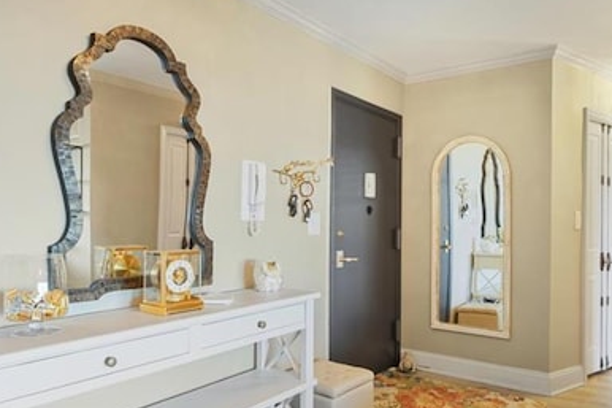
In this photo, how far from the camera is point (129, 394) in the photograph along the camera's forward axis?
2.12 m

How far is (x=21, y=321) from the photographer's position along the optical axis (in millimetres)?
1701

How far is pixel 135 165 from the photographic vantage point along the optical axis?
221 cm

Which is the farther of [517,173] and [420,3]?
[517,173]

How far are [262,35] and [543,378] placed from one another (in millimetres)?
3143

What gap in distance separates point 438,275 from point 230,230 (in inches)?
88.0

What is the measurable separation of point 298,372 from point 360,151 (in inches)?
74.8

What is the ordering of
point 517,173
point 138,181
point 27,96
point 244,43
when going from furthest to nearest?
point 517,173 → point 244,43 → point 138,181 → point 27,96

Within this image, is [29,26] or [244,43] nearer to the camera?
[29,26]

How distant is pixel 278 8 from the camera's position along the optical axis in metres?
3.00

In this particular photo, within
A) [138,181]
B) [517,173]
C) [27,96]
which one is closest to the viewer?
[27,96]

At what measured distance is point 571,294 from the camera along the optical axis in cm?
382

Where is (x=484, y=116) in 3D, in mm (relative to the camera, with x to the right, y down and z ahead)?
(1472, -715, 4029)

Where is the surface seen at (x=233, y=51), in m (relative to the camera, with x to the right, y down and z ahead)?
(-0.39, -0.83, 2.73)

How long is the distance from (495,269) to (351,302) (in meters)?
1.26

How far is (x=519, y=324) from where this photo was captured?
3.76 meters

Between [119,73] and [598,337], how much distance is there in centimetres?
423

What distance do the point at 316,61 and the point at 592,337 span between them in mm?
3209

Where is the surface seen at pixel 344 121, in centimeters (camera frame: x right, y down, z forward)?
(30, -62, 371)

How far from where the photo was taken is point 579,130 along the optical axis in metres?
3.94

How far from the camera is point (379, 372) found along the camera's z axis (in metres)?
4.01

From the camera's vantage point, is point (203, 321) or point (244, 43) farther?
point (244, 43)

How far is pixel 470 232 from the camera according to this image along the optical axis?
4123mm
